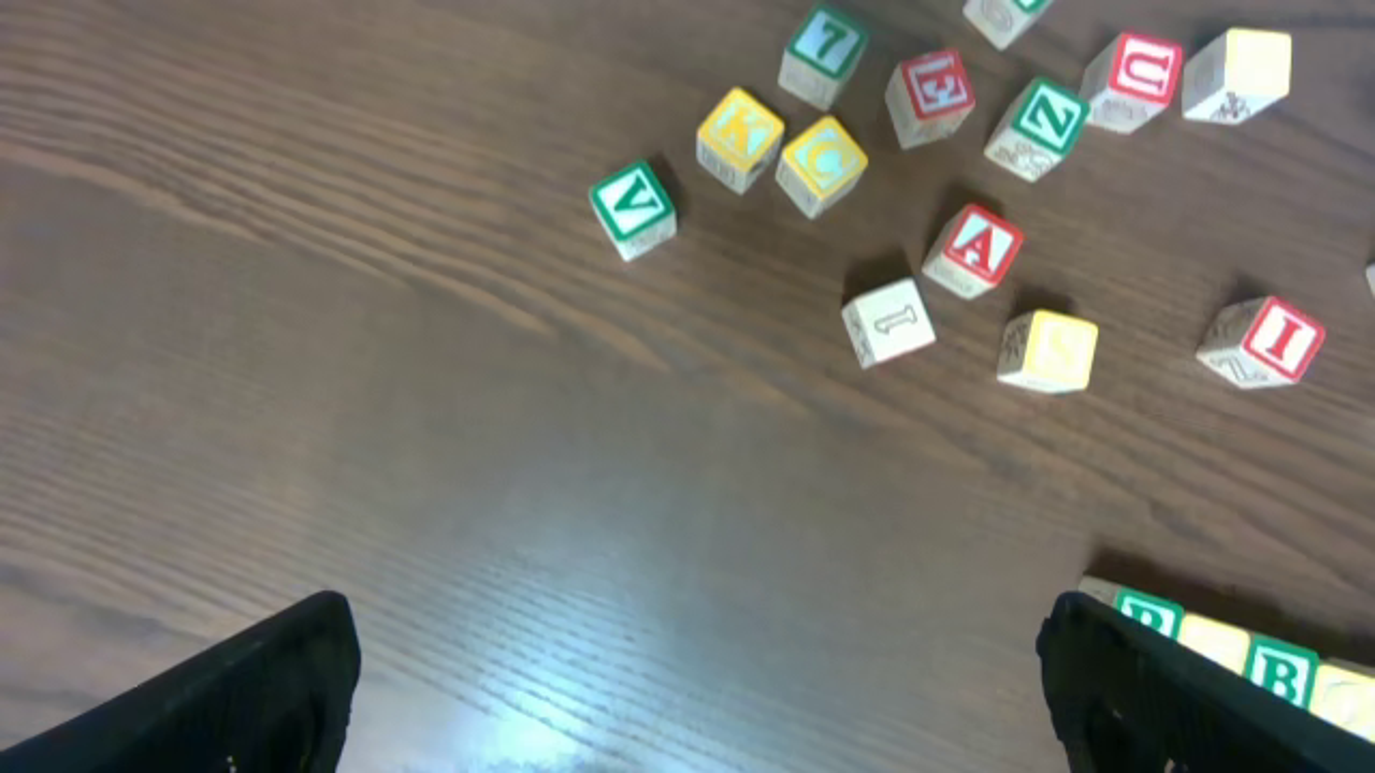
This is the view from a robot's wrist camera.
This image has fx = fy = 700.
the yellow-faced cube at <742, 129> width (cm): 3.4
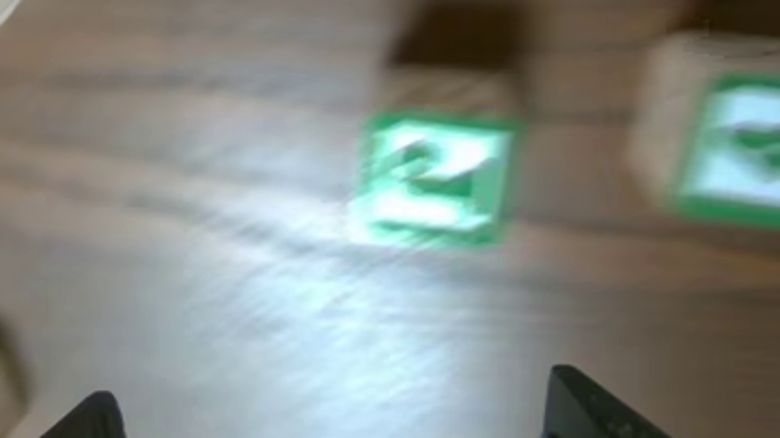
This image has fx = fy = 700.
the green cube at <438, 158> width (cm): 3.0
